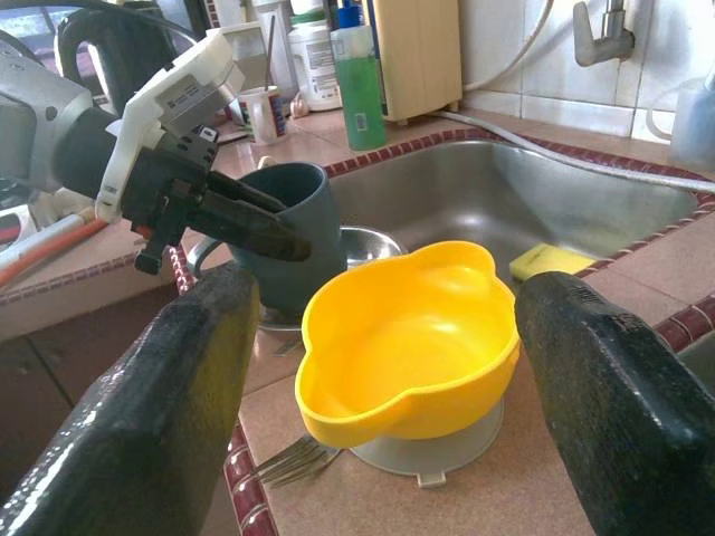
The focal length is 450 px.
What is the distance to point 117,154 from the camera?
226 mm

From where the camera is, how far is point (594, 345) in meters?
0.070

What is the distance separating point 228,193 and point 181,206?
48 mm

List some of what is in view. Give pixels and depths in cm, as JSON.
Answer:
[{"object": "upright dark cup", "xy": [296, 229], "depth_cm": 29.2}]

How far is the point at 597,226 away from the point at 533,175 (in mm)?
113

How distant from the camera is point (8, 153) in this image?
0.241 meters

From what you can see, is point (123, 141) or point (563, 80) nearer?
point (123, 141)

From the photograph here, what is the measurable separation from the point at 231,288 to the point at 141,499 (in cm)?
3.9

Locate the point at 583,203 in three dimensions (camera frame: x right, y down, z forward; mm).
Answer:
(285, -75, 566)

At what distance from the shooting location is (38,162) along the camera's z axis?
246 millimetres

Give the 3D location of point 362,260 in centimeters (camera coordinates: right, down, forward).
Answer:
(0.4, -0.2, 39.2)

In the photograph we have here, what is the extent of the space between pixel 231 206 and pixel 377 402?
14.0cm

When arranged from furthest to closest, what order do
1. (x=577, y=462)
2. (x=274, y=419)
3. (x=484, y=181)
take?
(x=484, y=181), (x=274, y=419), (x=577, y=462)

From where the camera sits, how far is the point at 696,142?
44.5cm

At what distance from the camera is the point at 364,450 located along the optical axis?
0.230 m

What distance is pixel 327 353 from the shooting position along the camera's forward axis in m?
0.234

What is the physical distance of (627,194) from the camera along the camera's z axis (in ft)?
1.657

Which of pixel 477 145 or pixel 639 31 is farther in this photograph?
pixel 477 145
